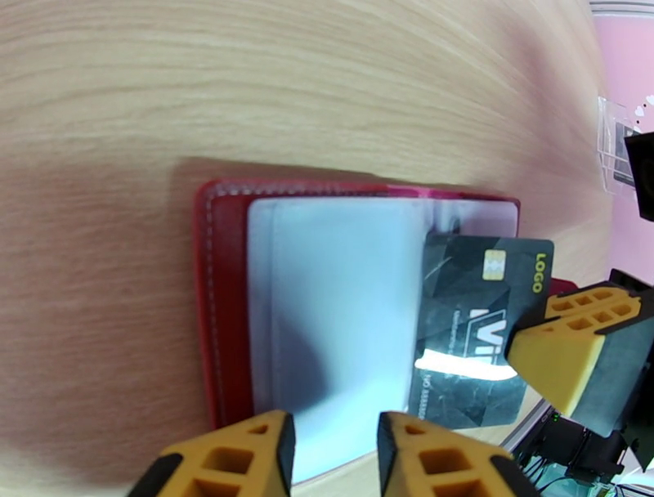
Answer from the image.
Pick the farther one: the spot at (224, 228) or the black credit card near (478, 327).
the black credit card near (478, 327)
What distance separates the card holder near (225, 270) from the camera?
79 mm
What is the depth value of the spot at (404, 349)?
117 mm
